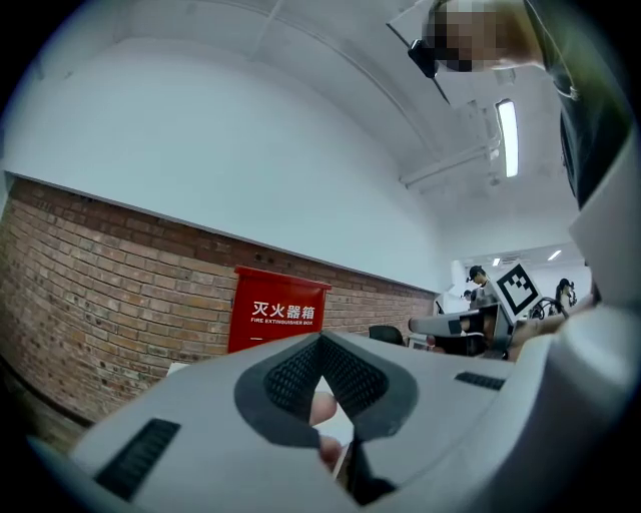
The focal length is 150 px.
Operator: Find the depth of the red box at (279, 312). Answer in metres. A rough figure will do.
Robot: About 0.47 m from the camera.
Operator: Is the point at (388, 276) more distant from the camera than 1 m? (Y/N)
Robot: Y
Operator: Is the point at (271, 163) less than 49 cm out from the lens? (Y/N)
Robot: N
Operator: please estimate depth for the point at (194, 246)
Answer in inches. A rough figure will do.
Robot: Looks like 25 in.
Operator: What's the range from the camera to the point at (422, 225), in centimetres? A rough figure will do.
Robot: The point at (422, 225) sits about 213 cm away.
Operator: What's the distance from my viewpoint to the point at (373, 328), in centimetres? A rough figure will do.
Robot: The depth is 110 cm.
